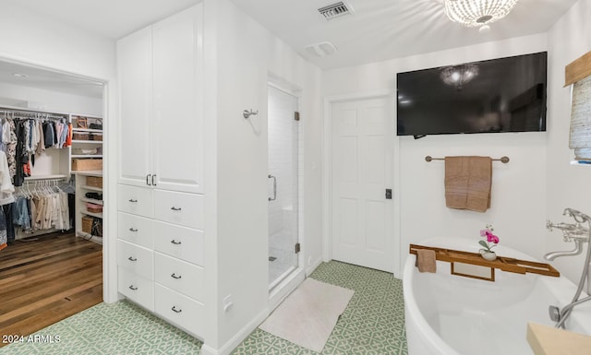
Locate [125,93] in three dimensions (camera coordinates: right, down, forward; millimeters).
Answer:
(-1475, -728, 2260)

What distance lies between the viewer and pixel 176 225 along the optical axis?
6.25 ft

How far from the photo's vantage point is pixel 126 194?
2.29 metres

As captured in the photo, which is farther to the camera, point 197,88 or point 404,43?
point 404,43

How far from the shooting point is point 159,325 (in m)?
2.09

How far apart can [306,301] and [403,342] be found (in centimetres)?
90

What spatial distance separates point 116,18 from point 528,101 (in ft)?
11.0

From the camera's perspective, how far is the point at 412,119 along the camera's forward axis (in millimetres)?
2633

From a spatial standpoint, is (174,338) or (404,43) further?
(404,43)

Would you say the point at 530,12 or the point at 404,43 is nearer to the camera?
the point at 530,12

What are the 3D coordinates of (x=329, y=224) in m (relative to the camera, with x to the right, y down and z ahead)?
(0.43, 0.60, 3.32)

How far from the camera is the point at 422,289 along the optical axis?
1.95m

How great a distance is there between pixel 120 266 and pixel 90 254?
172 centimetres

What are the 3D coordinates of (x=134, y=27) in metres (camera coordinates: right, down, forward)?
(-1.30, -1.21, 2.10)

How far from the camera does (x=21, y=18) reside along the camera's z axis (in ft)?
5.98

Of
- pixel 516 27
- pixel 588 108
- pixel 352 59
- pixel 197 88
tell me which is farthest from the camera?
pixel 352 59

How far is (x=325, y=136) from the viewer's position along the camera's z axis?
323 cm

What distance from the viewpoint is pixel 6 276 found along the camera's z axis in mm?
2881

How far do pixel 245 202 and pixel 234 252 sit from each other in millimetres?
365

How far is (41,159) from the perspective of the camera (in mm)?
4402

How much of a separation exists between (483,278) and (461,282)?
15 cm

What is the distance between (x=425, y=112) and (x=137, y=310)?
325cm

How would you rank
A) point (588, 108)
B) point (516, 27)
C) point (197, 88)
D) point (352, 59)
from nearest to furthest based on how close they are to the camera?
point (588, 108) < point (197, 88) < point (516, 27) < point (352, 59)
